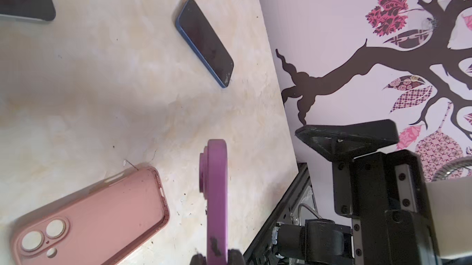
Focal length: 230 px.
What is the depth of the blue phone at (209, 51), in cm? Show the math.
Actual size: about 14.7 cm
Endpoints: (181, 8), (229, 80)
Apparent size = sqrt((229 - 181)^2 + (80 - 8)^2) = 87 px
Distance = focal length * actual size / apparent size = 230 * 14.7 / 87 = 38.9 cm
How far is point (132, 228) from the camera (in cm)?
26.7
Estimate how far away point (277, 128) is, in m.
0.62
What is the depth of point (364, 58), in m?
0.60
